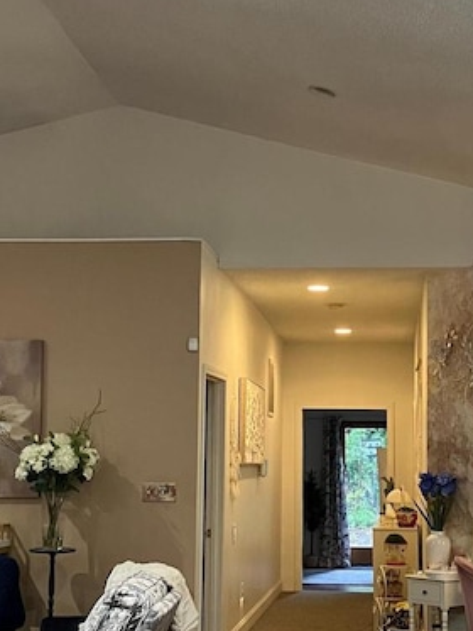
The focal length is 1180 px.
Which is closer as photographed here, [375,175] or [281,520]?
[375,175]

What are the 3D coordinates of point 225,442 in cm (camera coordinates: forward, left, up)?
(855, 8, -92)

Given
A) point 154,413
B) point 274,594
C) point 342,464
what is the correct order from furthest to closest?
point 342,464 → point 274,594 → point 154,413

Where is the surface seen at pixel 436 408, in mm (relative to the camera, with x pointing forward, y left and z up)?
(8245, -1402, -652)

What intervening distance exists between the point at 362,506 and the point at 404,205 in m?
8.31

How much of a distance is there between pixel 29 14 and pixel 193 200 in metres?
2.11

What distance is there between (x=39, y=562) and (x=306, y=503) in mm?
8645

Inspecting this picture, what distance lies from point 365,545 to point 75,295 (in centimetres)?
912

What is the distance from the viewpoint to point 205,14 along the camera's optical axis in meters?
5.94

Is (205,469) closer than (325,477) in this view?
Yes

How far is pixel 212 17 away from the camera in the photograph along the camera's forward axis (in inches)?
235

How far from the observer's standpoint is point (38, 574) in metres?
7.36

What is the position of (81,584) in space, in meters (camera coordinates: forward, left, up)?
(7.31, 0.96, -1.66)

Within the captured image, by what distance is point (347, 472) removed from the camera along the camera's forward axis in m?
15.7

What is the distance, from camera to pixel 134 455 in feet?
24.4

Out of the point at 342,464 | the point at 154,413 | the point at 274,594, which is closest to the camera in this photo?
the point at 154,413

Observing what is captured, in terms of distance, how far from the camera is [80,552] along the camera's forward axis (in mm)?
7340

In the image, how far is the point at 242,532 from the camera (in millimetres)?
9629

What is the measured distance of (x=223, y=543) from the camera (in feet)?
27.9

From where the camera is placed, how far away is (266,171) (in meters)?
8.27

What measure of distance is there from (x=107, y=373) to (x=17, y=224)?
4.54 ft

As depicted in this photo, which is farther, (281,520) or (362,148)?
(281,520)

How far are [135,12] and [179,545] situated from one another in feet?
10.5
